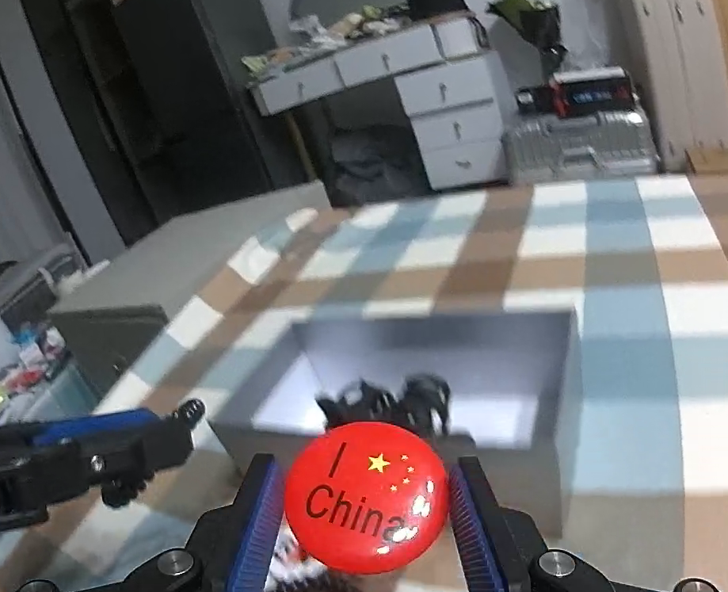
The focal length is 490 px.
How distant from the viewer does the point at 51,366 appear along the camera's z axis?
863 millimetres

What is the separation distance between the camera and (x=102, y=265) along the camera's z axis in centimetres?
96.9

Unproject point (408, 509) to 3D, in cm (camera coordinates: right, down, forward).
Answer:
(1.1, 5.1, 11.0)

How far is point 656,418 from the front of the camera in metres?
0.223

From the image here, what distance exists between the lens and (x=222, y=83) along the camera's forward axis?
187.1 cm

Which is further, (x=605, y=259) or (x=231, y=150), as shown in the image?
(x=231, y=150)

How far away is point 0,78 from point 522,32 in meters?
3.094

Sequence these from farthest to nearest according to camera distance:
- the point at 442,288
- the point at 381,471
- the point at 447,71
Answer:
the point at 447,71 > the point at 442,288 > the point at 381,471

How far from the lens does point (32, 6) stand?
6.675ft

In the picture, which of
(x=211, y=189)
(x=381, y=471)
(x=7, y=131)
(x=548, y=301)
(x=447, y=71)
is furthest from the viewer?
(x=7, y=131)

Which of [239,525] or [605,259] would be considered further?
[605,259]

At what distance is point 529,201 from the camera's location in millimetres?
542

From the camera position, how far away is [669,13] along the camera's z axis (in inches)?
43.54

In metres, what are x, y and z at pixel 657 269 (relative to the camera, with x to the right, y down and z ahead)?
(0.234, -0.026, 0.341)

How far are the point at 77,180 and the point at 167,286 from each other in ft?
8.814

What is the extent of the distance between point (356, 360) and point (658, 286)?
23.3 cm

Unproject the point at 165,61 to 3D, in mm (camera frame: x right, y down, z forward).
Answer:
(-894, -1083, 1911)

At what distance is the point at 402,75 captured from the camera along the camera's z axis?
1.638 metres

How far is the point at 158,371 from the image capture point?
0.466 m

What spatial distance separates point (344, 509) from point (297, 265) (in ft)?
1.635

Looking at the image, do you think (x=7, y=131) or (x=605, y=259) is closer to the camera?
(x=605, y=259)

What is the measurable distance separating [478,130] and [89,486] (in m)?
1.731

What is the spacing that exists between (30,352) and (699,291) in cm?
122.5
